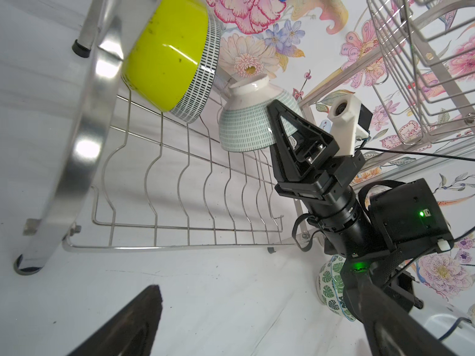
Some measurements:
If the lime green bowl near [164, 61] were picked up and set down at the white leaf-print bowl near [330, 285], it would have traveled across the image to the right.
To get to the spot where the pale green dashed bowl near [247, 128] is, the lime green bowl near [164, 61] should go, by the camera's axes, 0.07m to the right, 0.04m down and 0.05m forward.
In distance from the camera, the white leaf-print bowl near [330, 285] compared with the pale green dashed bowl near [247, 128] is farther.
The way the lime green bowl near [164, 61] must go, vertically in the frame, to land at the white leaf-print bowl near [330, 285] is down.
